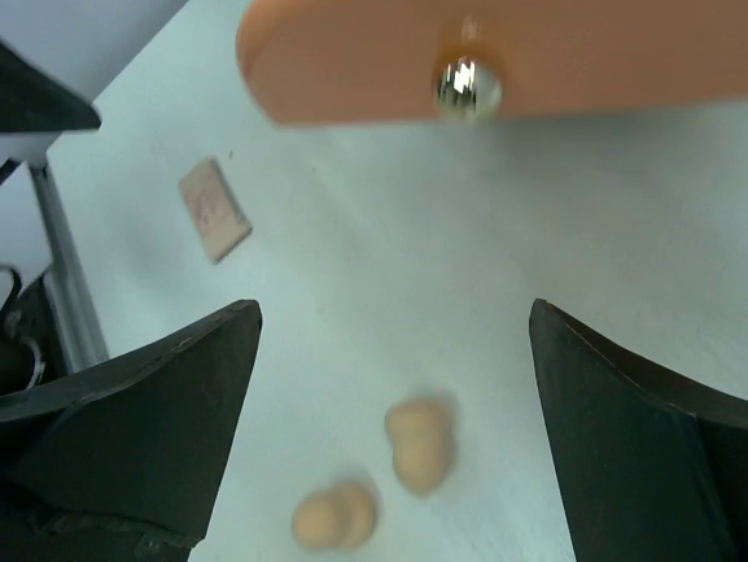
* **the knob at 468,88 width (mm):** 19
